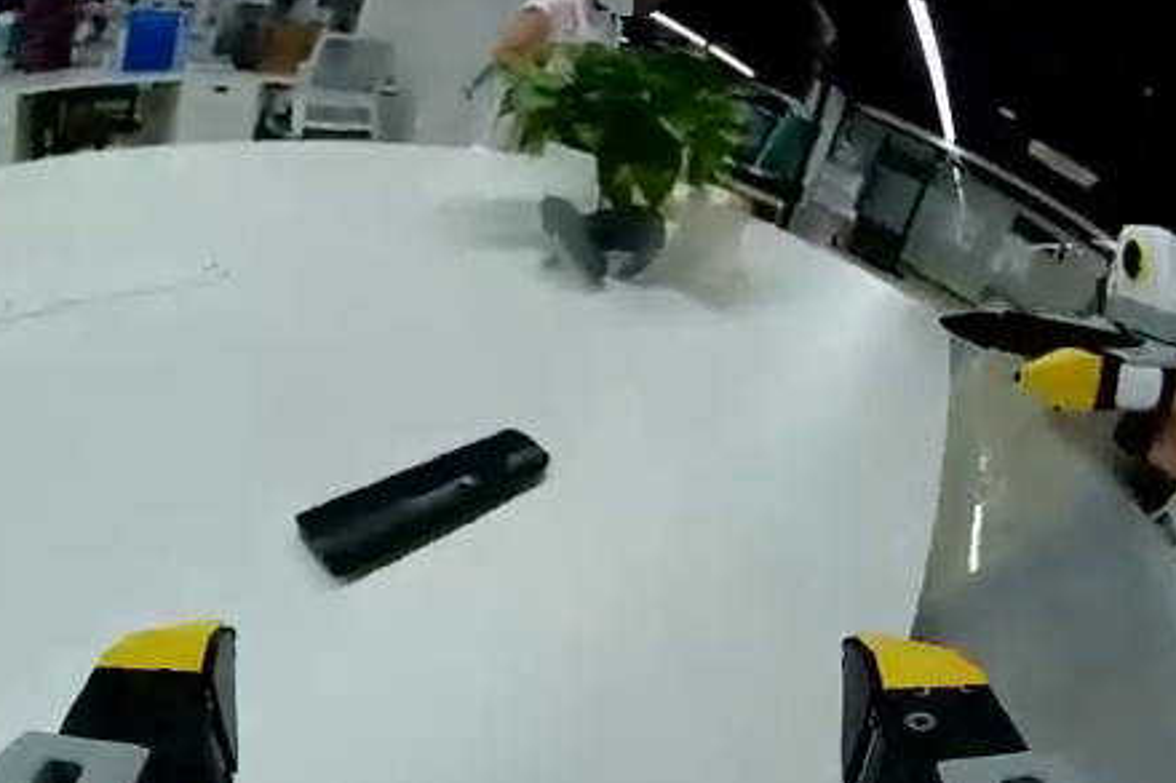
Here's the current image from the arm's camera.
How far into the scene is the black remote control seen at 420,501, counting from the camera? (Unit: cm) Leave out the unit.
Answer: 27.4
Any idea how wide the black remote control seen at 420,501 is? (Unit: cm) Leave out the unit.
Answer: 4.1
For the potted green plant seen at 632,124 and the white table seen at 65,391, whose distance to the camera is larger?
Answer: potted green plant
